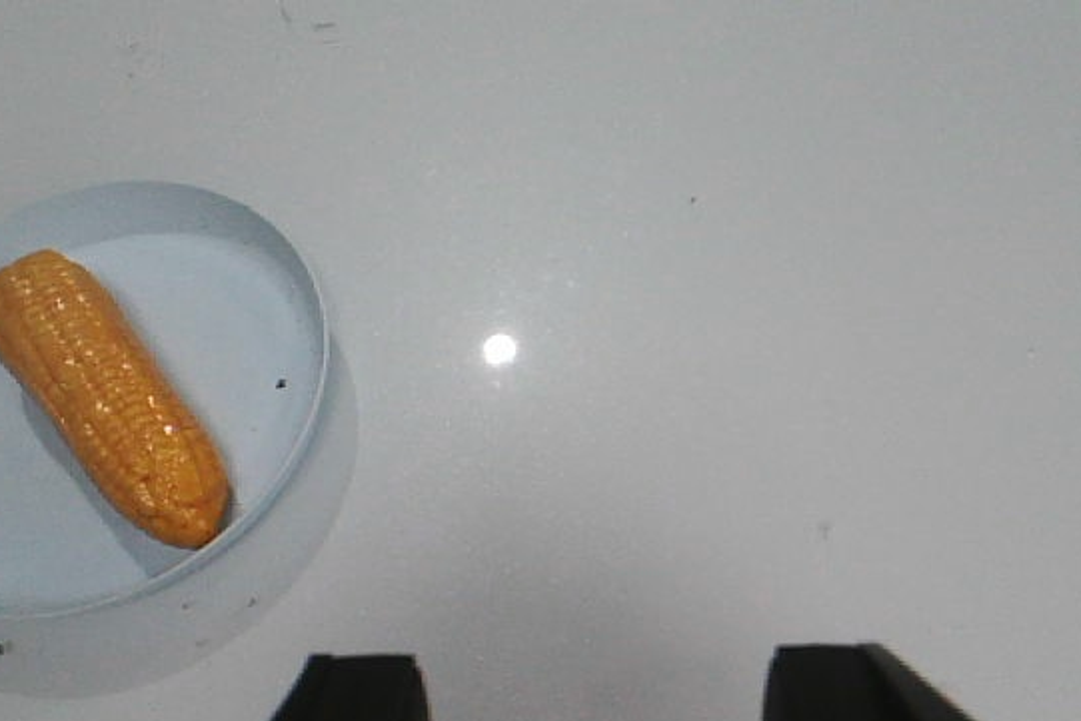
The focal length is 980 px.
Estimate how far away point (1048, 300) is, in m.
0.376
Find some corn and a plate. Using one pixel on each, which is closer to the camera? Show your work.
Corn: pixel (52, 324), depth: about 34.8 cm
Plate: pixel (204, 274), depth: about 40.7 cm
Depths: 34.8 < 40.7
Answer: corn
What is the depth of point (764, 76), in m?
0.433
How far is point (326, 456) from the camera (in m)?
0.369
